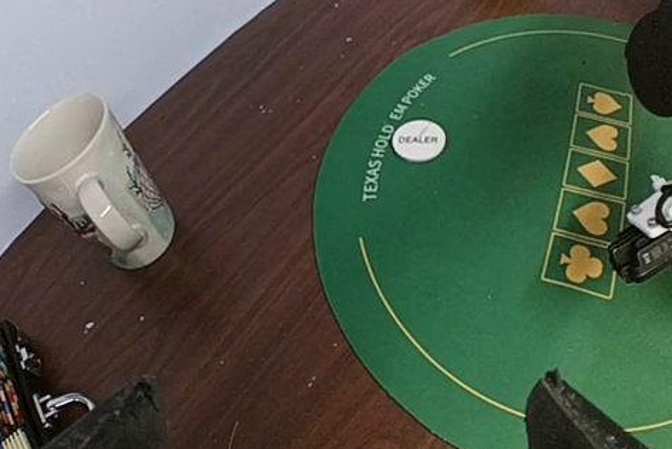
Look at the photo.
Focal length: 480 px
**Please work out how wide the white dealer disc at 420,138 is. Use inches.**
I'd say 1.9 in.

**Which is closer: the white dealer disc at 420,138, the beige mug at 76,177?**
It looks like the beige mug is nearer.

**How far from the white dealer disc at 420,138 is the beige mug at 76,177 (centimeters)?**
Roughly 28.5 cm.

